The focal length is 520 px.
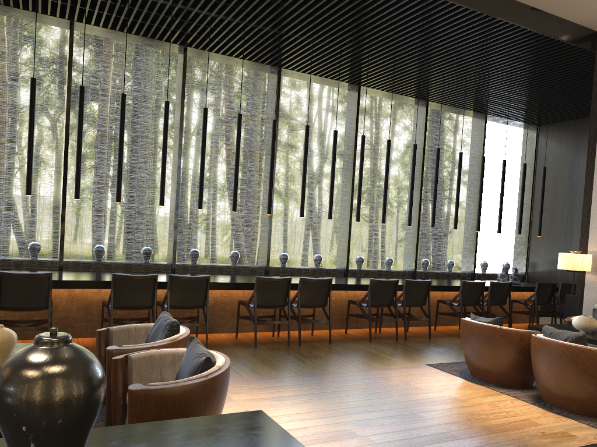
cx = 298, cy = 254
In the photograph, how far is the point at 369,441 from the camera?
3.42 m

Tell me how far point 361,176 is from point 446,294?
2487mm

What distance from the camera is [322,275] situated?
8757mm

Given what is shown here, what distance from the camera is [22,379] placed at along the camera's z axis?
1.41 metres

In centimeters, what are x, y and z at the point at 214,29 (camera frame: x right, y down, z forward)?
(-111, -297, 680)

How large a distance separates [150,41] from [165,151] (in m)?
2.09

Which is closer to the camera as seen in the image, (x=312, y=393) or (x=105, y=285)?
(x=312, y=393)

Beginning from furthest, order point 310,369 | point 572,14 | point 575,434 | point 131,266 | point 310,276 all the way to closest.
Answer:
point 310,276 > point 131,266 > point 572,14 > point 310,369 > point 575,434

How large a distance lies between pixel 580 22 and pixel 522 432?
5.29 meters

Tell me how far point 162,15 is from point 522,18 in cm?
429

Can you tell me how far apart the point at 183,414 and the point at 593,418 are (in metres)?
3.41

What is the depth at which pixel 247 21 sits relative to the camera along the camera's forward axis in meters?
6.57

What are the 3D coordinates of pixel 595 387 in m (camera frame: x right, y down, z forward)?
(2.35, 1.06, 4.09)

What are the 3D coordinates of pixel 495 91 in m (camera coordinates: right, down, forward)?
(3.29, -2.72, 8.60)

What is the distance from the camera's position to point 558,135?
34.2 ft

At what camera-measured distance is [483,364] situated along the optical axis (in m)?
4.99

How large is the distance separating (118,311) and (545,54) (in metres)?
6.39

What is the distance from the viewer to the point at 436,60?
7.35 m

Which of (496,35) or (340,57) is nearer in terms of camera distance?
(496,35)

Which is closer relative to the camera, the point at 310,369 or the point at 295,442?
the point at 295,442

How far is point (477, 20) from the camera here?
19.7 ft

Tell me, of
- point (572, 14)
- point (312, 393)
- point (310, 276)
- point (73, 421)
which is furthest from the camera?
point (310, 276)

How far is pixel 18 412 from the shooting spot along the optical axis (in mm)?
1402
